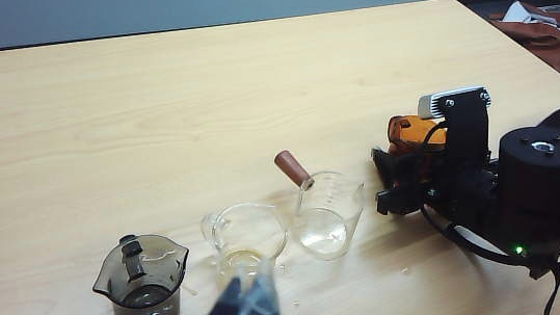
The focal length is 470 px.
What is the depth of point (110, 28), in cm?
185.9
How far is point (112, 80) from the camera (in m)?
0.598
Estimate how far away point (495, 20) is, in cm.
261.0
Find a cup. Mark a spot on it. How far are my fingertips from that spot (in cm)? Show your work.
Where the fingertips would meet: at (245, 297), depth ≈ 9.5 cm
Cup: at (246, 234), depth ≈ 45.0 cm
Ahead = object depth - fingertip depth = 45.0 - 9.5 = 35.5 cm
Right of the fingertips ≈ -3.3 cm
Down from the fingertips ≈ 8.2 cm
Total distance = √(ahead² + right² + down²) = √(35.5² + (-3.3)² + 8.2²) = 36.6 cm
